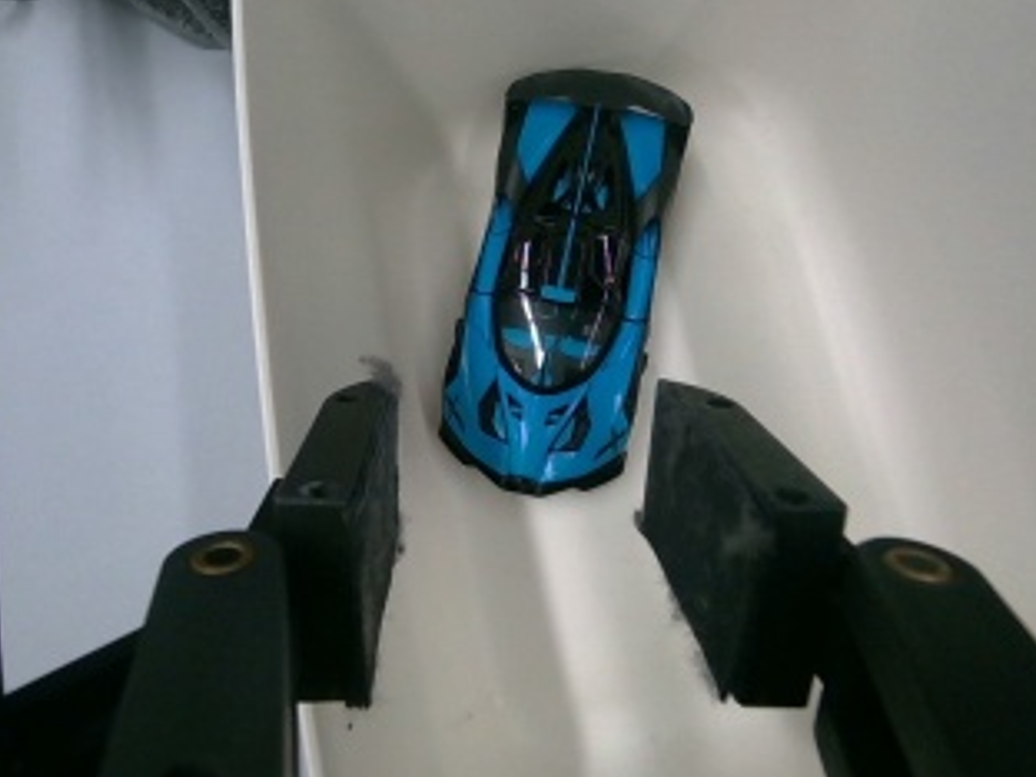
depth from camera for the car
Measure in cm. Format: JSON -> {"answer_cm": 24.7}
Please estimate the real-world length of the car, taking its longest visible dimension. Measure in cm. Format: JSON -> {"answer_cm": 15.3}
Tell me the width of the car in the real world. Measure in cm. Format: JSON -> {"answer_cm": 6.3}
